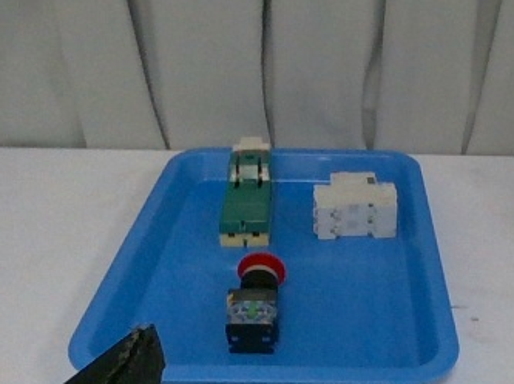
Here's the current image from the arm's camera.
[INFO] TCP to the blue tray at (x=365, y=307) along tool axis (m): 0.312
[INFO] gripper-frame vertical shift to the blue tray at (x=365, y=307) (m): 0.252 down
